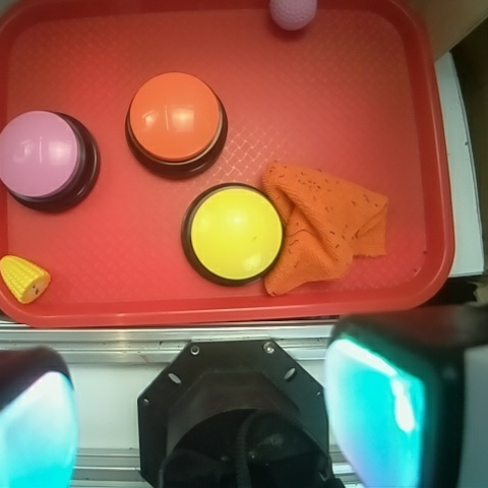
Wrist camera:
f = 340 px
**If the orange button at (175, 116) is going to bump into the pink button at (41, 155) by moving sideways, it has to move which way in the picture, right or left?
A) left
B) right**
A)

**If I pad the canvas so the cloth at (327, 229) ends up centred, which side needs no padding, right or left?
A) right
B) left**
B)

**If you faced the camera, which of your ears, left or right, would be nearer to the pink button at (41, 155)?
A) left
B) right**
B)

